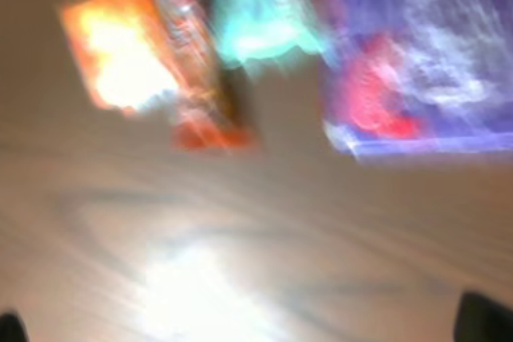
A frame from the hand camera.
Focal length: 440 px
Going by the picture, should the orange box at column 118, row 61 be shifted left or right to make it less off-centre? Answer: right
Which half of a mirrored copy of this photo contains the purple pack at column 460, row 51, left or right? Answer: left
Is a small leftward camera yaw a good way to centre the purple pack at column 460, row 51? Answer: no
